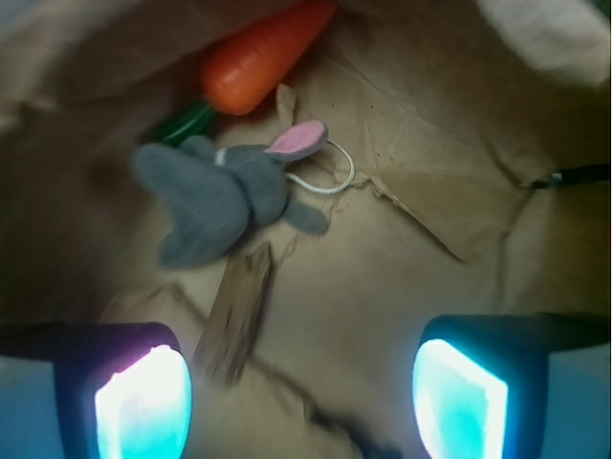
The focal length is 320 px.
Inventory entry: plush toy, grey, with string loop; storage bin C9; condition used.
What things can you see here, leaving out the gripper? I can see a grey plush toy with a pink inner ear and a white string loop, an orange carrot with a green top, a piece of wood, a thin dark object at the right edge, and crumpled brown paper.
How far off is the paper bag near (430, 172) from whoever took this picture? In cm, please. ~16.4 cm
Give me the direct distance from the paper bag near (430, 172) to point (580, 282). In cm, please. ~8.3 cm
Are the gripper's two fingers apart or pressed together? The two fingers are apart, with a wide gap between them.
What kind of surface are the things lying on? They are lying on creased brown paper that looks like the inside of a paper bag.
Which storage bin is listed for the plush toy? The plush toy is listed in storage bin C9.
How far away does point (395, 379) sit from the point where this was shot? In cm, please. ~15.3 cm
